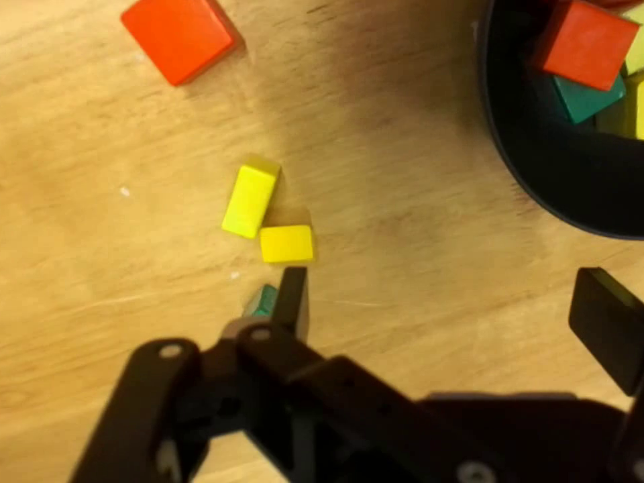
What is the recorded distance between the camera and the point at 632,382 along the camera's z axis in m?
0.124

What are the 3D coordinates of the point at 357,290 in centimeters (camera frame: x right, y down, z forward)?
(2.2, 3.0, 30.4)

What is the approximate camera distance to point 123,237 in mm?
292

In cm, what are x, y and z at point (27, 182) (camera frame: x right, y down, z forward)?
(-15.9, -3.2, 28.1)

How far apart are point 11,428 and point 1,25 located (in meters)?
0.255

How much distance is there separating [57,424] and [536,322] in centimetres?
32.7

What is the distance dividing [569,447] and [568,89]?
18.6cm

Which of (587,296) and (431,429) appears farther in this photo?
(587,296)

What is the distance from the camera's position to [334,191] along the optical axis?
281 mm

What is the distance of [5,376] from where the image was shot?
329mm

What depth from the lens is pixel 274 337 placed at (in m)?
0.114

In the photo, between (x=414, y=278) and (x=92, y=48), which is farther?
(x=414, y=278)

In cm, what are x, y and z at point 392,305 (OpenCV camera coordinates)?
(4.5, 4.1, 30.8)

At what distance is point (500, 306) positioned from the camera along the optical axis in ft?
1.010

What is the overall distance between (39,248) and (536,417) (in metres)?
0.290

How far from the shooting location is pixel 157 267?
0.982 feet

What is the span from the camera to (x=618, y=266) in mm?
297

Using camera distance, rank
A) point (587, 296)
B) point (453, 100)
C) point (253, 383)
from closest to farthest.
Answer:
point (253, 383), point (587, 296), point (453, 100)

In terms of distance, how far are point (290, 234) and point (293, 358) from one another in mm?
167

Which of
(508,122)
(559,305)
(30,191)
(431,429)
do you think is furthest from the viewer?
(559,305)

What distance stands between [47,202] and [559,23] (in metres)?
0.272

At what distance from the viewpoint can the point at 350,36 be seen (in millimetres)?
250

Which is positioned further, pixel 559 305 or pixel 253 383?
pixel 559 305
